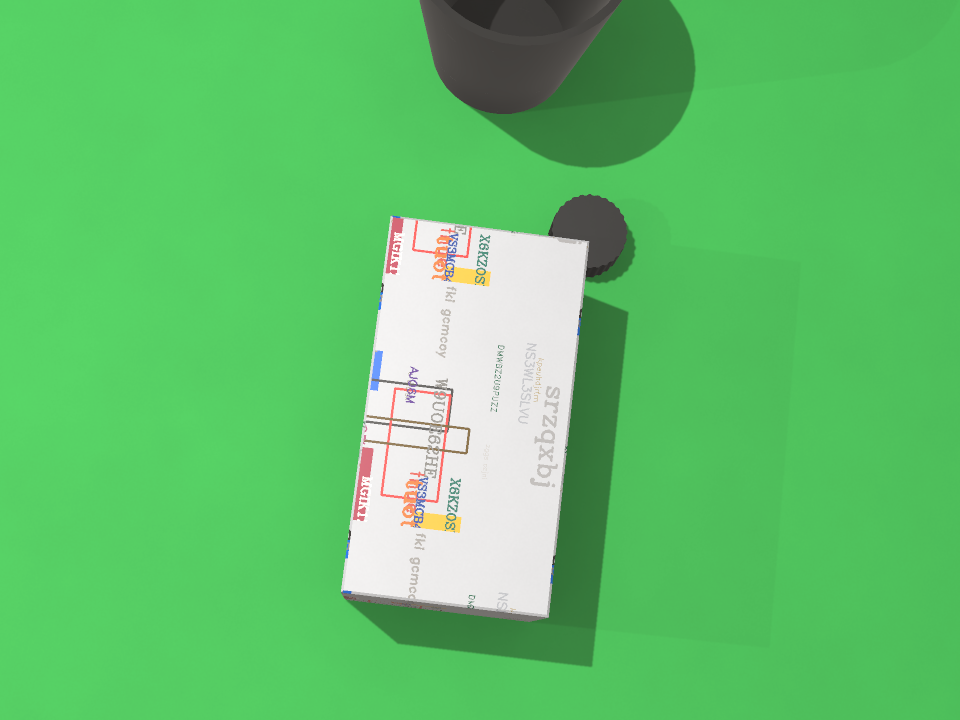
Judging from the image, how far is the cap at (592, 227) from the box at (466, 421) in centimeters? -> I'd say 10.8 centimeters.
From this vantage point, how far off is the cap at (592, 227) in centimeters? -> Around 59.1 centimeters.
Work out which of the spot at pixel (462, 3) and the box at (466, 421) is closer to the camera. -> The box at (466, 421), by the look of it.
